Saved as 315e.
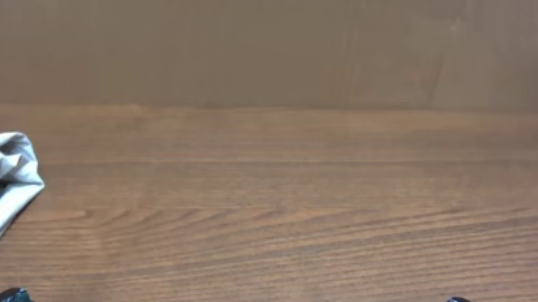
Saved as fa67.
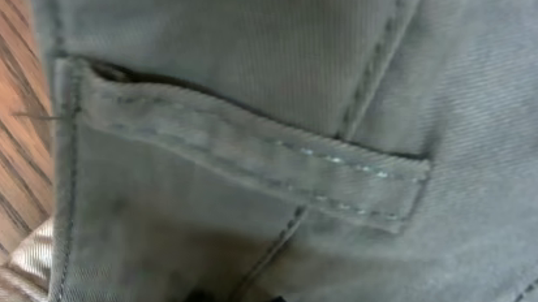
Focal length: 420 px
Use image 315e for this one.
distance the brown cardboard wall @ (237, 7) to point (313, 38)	11 cm
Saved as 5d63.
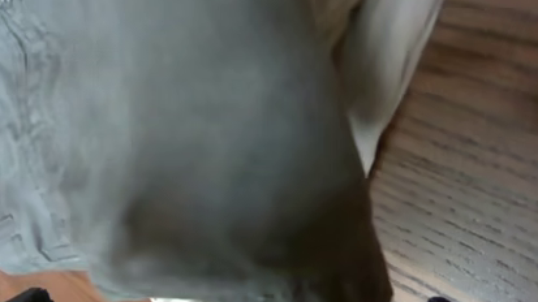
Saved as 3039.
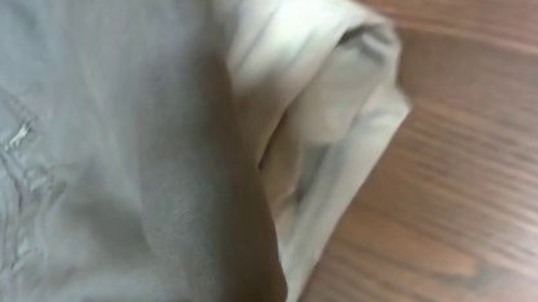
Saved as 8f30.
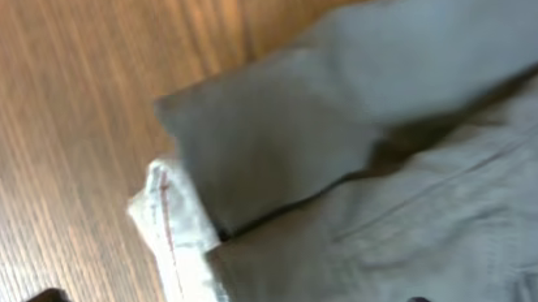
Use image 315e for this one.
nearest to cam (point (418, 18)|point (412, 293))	Point (412, 293)
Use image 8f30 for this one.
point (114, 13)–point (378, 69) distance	13 cm
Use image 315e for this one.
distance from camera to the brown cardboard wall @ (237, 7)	54 cm
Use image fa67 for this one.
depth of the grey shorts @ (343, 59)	11 cm
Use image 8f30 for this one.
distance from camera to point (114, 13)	20 cm
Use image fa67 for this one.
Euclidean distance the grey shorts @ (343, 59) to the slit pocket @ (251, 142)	3 cm
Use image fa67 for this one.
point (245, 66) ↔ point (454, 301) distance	9 cm
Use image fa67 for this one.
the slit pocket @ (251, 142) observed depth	11 cm
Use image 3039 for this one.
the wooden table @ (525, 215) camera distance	18 cm
